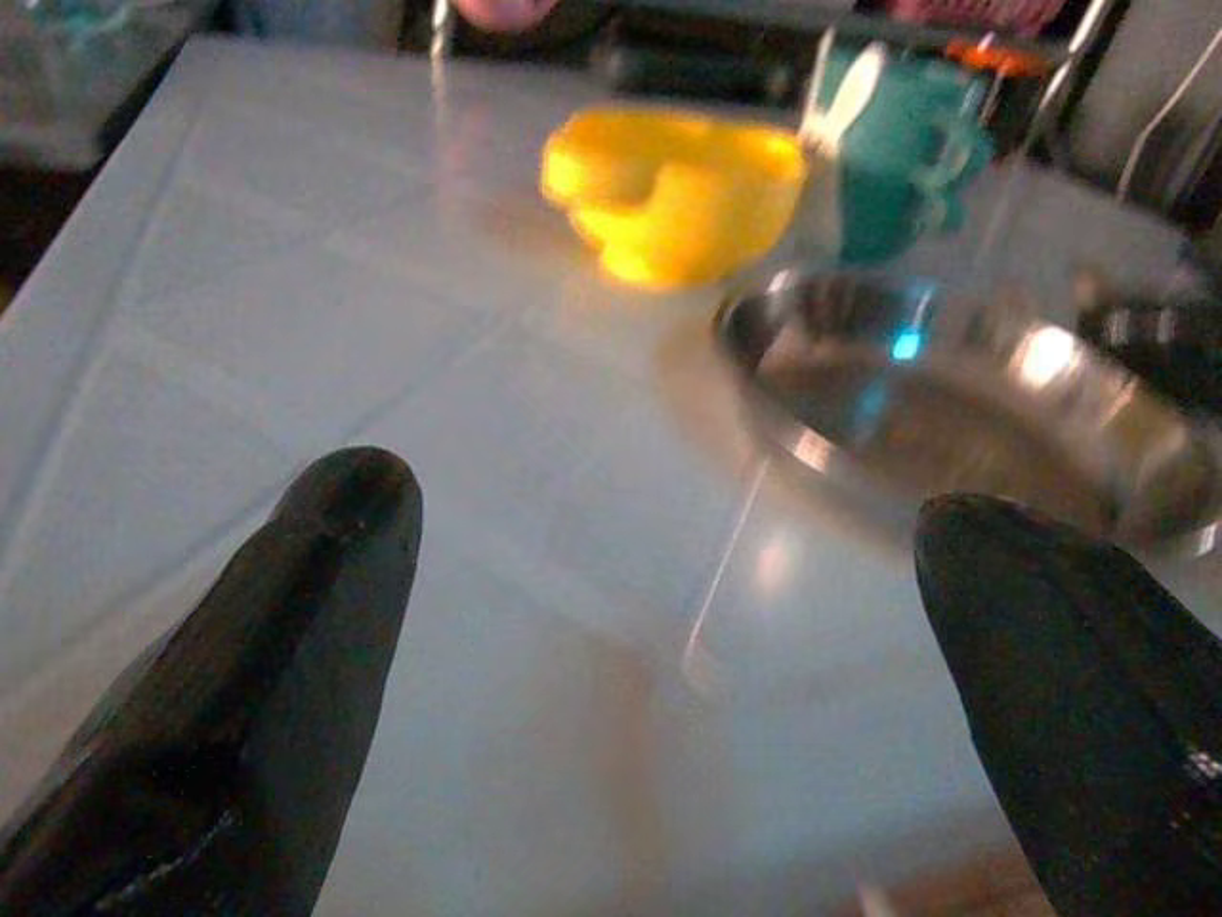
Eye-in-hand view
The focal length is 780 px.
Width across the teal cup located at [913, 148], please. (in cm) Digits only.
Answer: 6.6
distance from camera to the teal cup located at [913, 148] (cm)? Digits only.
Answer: 35.3
